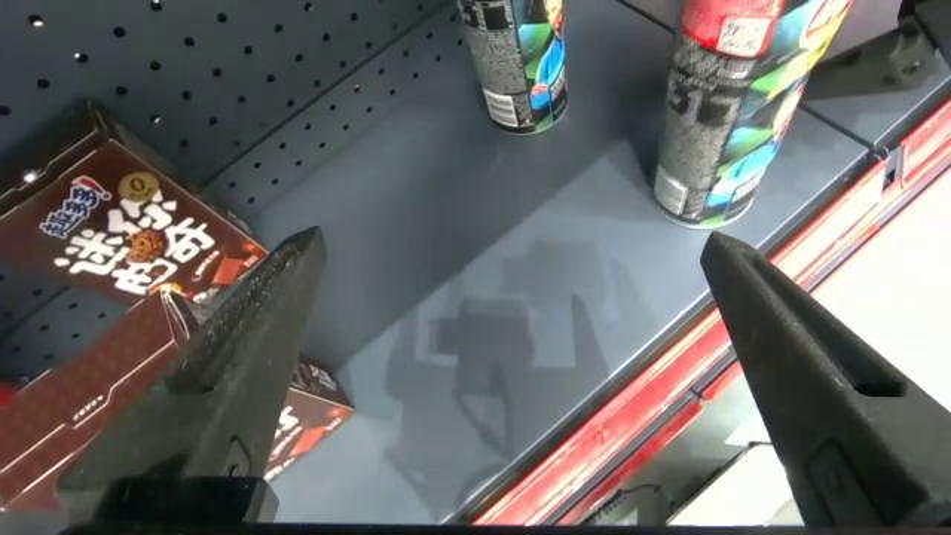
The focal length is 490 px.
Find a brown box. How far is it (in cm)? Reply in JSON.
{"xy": [107, 225], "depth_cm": 28.7}
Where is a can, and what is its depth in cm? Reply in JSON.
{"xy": [751, 45], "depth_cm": 20.1}
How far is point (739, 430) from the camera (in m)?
1.02
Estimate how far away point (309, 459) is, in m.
0.32
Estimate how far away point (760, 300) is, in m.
0.10
